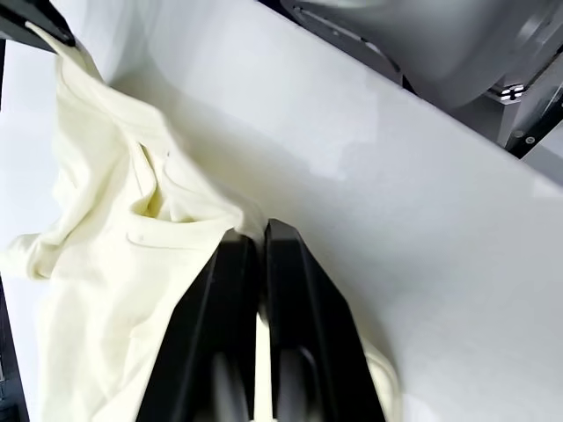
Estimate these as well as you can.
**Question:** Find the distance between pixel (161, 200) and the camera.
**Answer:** around 15.3 cm

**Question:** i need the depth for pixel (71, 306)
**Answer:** around 20.6 cm

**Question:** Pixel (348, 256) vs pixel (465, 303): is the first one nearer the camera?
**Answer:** no

